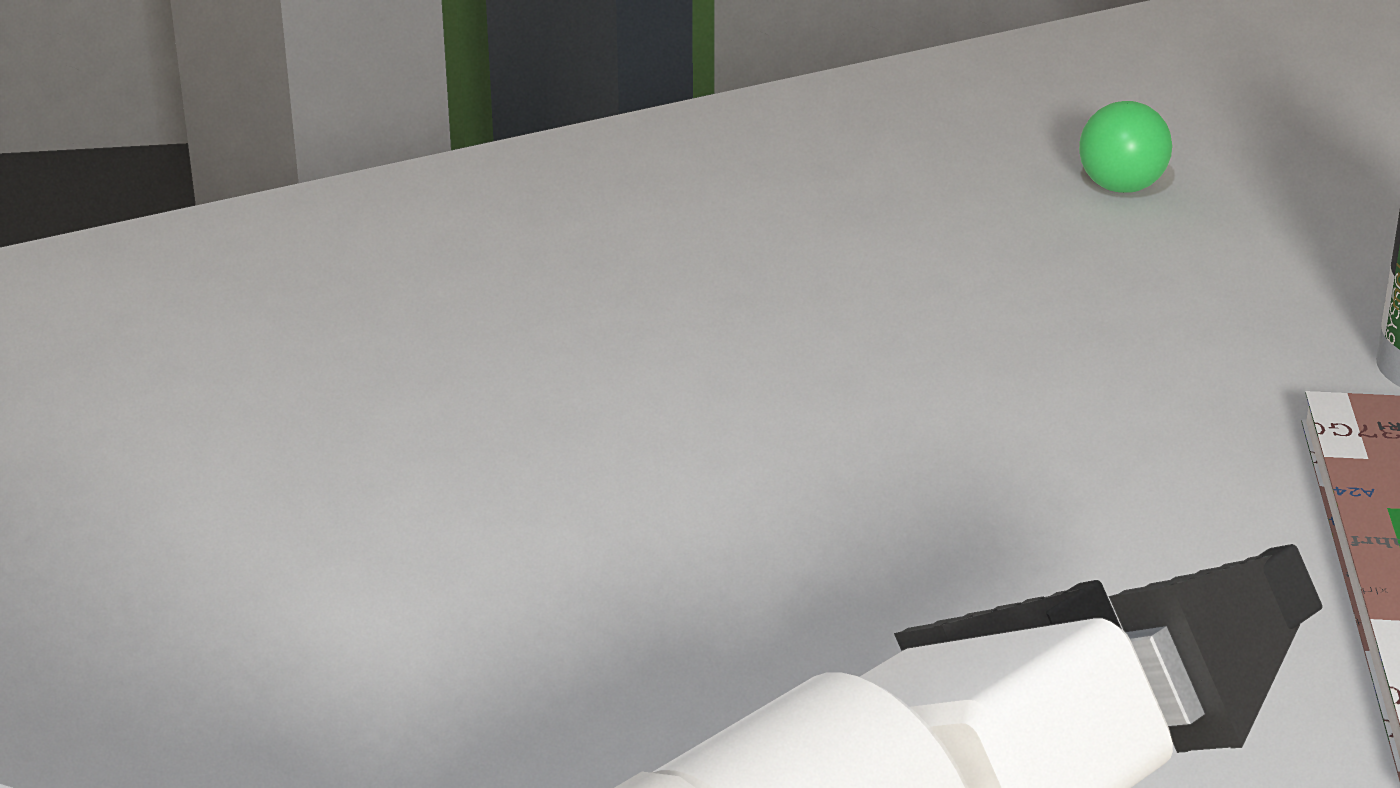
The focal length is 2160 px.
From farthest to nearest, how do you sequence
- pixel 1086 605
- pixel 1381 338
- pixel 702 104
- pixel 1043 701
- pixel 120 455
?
pixel 702 104 > pixel 1381 338 > pixel 120 455 > pixel 1086 605 > pixel 1043 701

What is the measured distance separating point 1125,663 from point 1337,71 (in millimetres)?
774

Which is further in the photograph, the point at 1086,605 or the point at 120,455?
the point at 120,455

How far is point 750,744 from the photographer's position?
456mm

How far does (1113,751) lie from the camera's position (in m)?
0.467

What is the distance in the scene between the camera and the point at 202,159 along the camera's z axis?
8.434 ft

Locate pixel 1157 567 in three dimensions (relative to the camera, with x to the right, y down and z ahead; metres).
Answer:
(0.155, 0.059, 0.732)

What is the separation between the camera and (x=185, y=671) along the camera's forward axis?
682 millimetres

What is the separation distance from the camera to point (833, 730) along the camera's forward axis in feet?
1.502

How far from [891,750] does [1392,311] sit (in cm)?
46.3

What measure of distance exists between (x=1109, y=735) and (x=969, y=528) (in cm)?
28.9

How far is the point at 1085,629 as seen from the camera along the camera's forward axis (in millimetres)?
476

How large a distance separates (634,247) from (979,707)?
0.537 m

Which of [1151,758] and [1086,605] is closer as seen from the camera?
[1151,758]

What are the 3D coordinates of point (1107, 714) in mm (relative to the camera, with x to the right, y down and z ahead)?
(88, 69, 468)

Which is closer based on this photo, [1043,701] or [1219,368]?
[1043,701]

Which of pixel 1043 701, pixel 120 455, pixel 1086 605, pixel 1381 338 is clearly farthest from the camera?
pixel 1381 338

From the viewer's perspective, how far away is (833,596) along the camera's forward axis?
2.355 feet

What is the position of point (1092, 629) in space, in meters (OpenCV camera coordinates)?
(0.086, 0.052, 0.476)

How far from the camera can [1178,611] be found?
474 millimetres

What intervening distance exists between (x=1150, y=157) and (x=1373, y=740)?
40.8cm

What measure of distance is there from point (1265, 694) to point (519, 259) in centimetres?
52.8

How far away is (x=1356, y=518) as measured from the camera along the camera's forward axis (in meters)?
0.734
